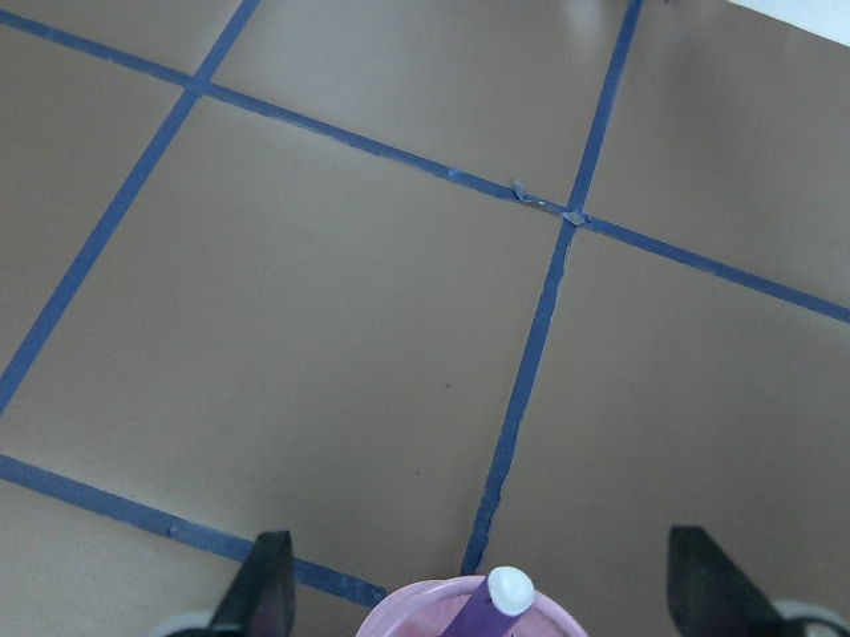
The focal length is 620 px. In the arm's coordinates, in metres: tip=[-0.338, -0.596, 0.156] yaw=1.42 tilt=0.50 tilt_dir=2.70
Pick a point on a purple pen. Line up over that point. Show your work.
Purple pen: pixel (497, 604)
Spot straight below the gripper: (410, 547)
Error right in the image ≈ 0.015 m
Error up in the image ≈ -0.018 m
Image right, in the arm's axes = (cos(yaw), sin(yaw)) = (cos(1.42), sin(1.42)) = (0.150, 0.989)
Image up, in the arm's axes = (-sin(yaw), cos(yaw)) = (-0.989, 0.150)
Move = error right × image right + error up × image up = 0.015 × (0.150, 0.989) + (-0.018) × (-0.989, 0.150) = (0.020, 0.012) m
Target = tip + move = (-0.338, -0.596) + (0.020, 0.012) = (-0.318, -0.584) m
Length of the move = √(0.020² + 0.012²) = 0.023 m
Lined up before moving (within 0.02 m)? 0.023 ≥ 0.02, so no
